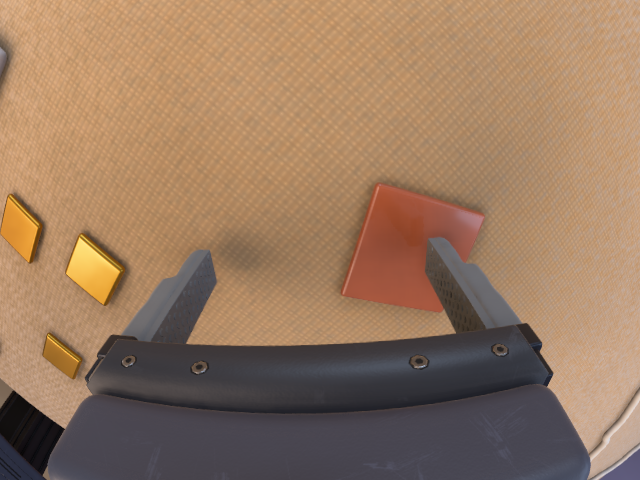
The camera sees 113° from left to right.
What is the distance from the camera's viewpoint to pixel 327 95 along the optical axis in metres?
0.15

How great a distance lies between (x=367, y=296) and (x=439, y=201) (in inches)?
2.70

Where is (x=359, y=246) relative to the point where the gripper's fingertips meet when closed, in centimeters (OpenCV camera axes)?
(2.2, -0.7, 1.1)

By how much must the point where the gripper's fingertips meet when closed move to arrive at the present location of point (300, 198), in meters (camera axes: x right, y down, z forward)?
(-0.009, -0.032, 0.004)

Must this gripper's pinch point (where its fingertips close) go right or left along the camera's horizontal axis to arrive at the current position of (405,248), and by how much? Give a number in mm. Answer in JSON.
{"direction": "right", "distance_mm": 48}

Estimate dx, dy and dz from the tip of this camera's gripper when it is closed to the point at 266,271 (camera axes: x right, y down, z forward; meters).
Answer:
(-0.030, 0.007, 0.021)

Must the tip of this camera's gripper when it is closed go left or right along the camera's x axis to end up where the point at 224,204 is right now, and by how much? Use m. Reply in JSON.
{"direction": "left", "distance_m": 0.050}

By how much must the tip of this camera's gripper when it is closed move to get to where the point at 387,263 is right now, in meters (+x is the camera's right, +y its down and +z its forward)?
(0.039, 0.002, 0.016)

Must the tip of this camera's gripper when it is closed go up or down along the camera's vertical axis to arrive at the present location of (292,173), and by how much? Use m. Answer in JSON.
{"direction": "up", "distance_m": 0.045}

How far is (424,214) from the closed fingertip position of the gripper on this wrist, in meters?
0.06

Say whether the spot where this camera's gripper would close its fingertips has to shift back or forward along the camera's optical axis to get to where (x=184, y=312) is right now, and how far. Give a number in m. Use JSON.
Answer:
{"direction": "back", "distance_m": 0.039}

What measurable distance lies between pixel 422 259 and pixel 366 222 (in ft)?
0.13

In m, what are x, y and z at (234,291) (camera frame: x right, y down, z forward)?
(-0.051, 0.031, 0.189)

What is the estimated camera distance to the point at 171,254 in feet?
0.58

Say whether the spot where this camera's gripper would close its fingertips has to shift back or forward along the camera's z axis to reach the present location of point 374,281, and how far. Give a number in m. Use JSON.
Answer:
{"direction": "forward", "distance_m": 0.021}

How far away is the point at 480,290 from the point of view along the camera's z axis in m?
0.11

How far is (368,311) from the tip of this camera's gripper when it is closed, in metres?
0.06

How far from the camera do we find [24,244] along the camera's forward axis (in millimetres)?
164

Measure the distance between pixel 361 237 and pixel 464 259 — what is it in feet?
0.21

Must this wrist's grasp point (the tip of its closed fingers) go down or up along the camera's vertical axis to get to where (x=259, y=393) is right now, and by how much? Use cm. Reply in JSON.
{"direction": "down", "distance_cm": 2.1}
